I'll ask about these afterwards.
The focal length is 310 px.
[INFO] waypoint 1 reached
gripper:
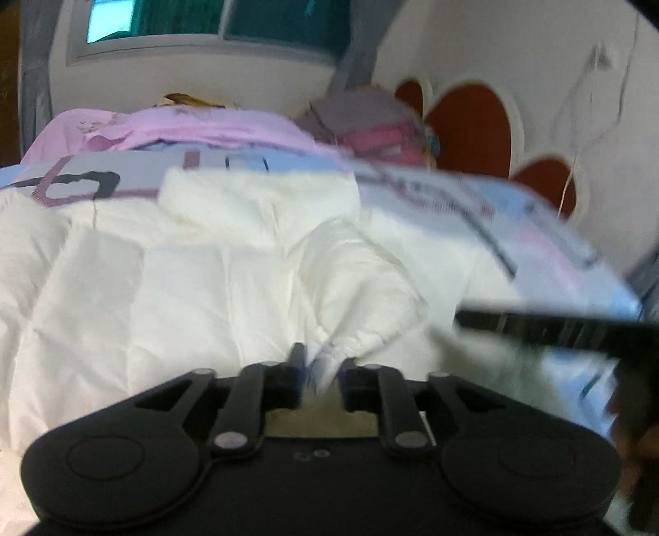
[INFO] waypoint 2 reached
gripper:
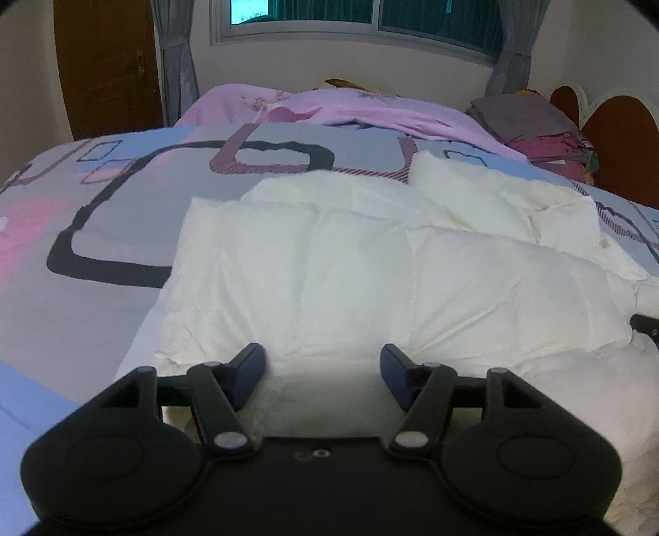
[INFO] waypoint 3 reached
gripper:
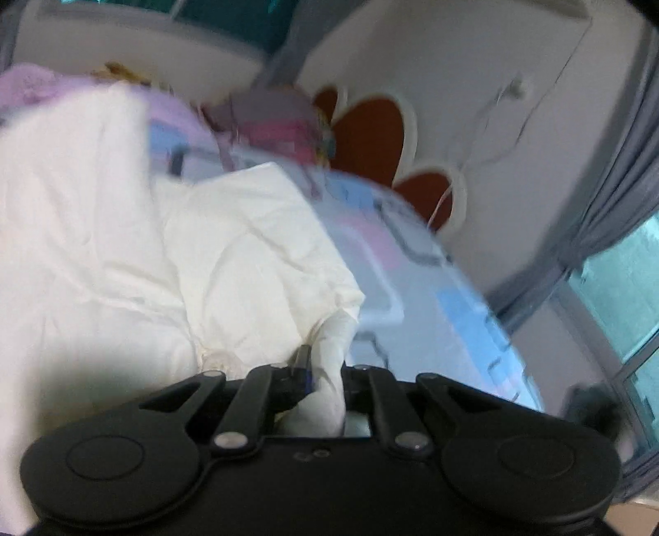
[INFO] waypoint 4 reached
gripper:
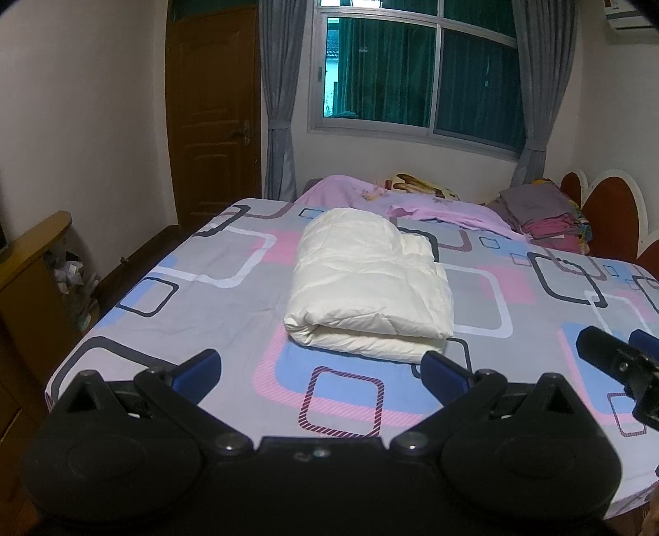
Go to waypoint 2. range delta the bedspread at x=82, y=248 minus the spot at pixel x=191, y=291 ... 6.5 cm.
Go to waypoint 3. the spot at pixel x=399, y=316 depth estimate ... 53.4 cm.
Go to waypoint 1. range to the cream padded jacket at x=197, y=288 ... 19.4 cm.
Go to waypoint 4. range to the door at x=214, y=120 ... 197.5 cm.
